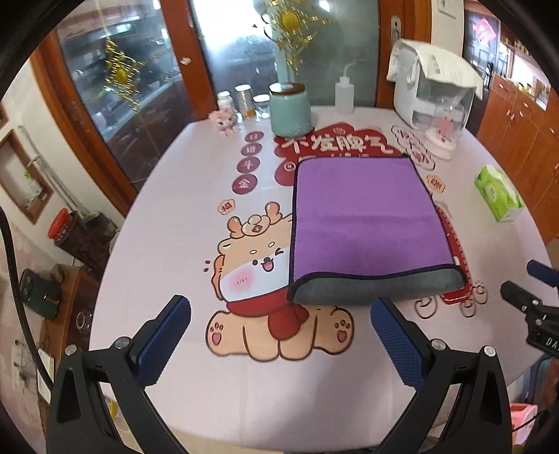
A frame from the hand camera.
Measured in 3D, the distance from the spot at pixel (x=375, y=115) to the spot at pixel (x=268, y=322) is 27 in.
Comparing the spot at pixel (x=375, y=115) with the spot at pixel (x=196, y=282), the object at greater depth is the spot at pixel (x=375, y=115).
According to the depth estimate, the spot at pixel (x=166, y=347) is 3 in from the camera.
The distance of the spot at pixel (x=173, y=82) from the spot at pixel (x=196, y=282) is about 37 in.
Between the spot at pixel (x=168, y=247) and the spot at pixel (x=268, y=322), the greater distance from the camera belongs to the spot at pixel (x=168, y=247).
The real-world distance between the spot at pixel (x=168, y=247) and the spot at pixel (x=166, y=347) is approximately 13 in.
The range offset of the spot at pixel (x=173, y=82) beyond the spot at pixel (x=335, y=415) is 21 in.
